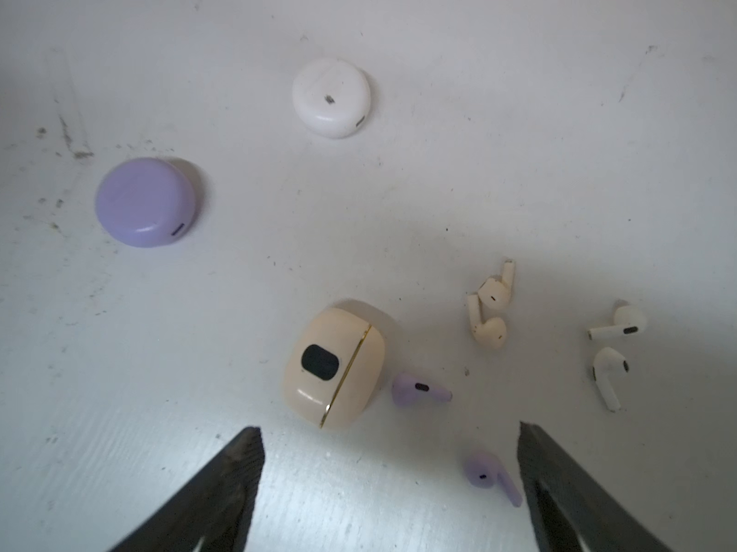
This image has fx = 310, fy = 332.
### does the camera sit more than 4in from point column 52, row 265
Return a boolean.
true

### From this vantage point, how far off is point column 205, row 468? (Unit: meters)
approx. 0.078m

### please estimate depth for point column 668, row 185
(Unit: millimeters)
approx. 197mm

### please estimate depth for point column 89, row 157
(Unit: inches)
approx. 8.3in

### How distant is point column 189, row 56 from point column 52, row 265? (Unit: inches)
approx. 6.2in

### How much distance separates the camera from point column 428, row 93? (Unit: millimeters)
approx. 218mm

